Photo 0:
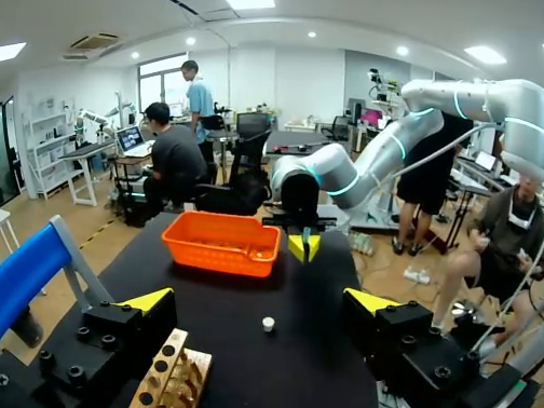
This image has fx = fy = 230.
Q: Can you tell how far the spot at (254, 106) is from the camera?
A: About 16 ft
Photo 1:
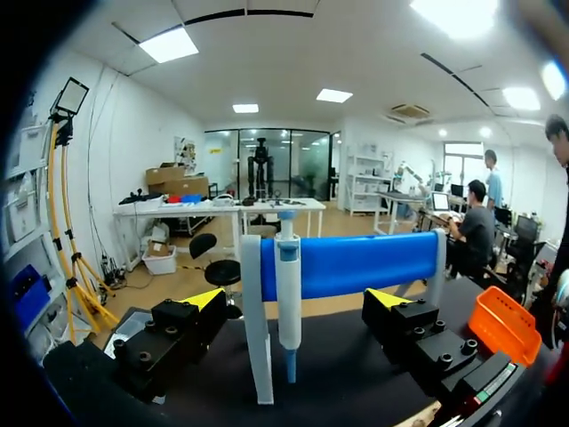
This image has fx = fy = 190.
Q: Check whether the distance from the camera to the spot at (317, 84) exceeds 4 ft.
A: Yes
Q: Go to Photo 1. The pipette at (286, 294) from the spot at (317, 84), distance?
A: About 11 ft
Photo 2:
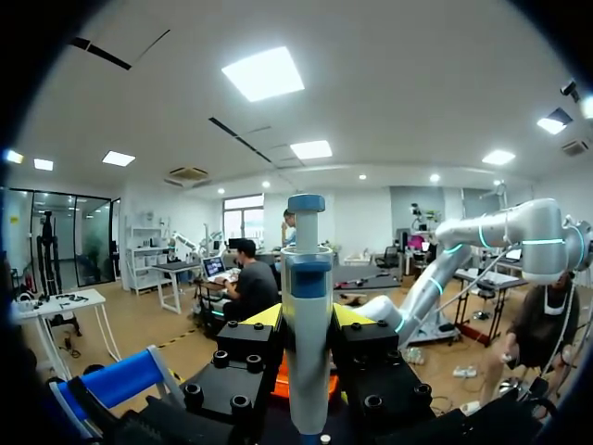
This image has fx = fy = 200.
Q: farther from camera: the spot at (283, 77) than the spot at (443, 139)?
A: No
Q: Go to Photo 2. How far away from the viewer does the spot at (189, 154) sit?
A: About 9 ft
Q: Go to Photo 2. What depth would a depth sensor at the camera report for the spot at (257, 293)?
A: About 6 ft
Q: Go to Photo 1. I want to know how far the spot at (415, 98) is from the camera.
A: About 8 ft
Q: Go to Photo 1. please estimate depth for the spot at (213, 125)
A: About 16 ft
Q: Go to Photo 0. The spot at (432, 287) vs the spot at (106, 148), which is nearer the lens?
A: The spot at (432, 287)
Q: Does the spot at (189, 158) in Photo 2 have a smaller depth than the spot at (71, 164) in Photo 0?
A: Yes
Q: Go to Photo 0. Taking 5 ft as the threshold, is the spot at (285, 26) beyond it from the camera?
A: Yes
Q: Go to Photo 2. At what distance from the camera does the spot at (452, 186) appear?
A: About 15 ft
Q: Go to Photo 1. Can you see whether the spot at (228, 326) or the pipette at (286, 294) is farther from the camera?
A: The spot at (228, 326)
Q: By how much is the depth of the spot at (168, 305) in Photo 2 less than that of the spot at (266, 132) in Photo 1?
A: 9 ft
